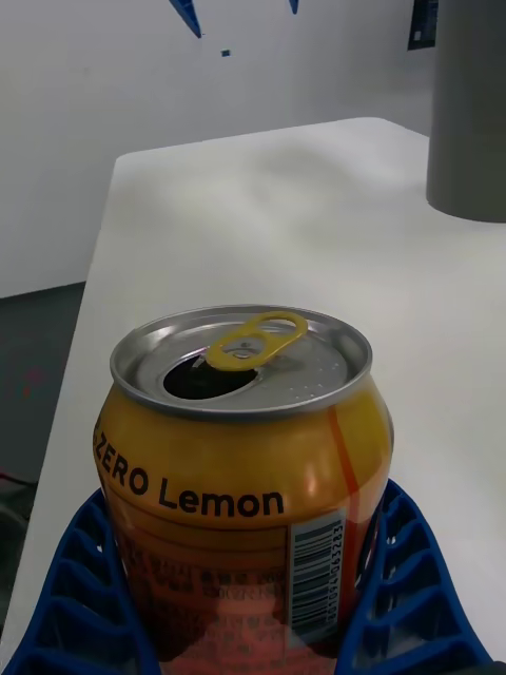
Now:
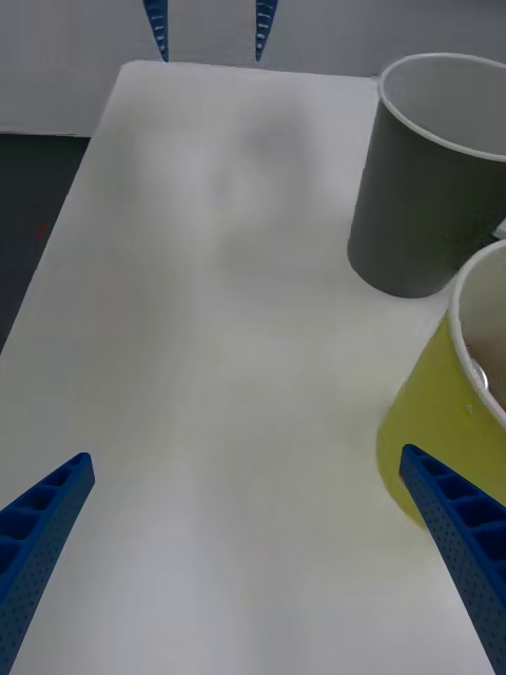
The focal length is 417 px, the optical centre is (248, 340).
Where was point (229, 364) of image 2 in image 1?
[385, 324]
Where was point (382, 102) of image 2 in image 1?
out of view
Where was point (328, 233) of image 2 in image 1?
[403, 204]
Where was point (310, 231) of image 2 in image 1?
[383, 206]
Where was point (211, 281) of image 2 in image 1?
[305, 263]
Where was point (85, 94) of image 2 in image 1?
[70, 244]
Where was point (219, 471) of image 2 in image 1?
[473, 444]
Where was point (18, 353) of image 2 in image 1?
[89, 387]
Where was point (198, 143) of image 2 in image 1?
[222, 181]
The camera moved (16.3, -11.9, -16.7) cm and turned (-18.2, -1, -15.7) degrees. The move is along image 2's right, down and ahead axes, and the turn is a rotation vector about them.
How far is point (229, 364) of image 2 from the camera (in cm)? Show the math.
In image 1: (385, 324)
Lens distortion: small
Corrected for the turn = (385, 324) rotated by (18.2, 1, 15.7) degrees = (418, 229)
Parallax in x = 418 - 229 = 189 px
Pixels from centre = 418 - 248 = 170 px
Depth = (focal length · move right - pixels from centre · move ahead) / parallax = (417 · 16.3 - 170 · (-16.7)) / 189 = (6797.1 - (-2839)) / 189 = 9636.1 / 189 = 51.0 cm
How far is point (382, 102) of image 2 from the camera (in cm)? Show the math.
In image 1: out of view, so can't triangulate
Depth by eye ≈ 42.6 cm
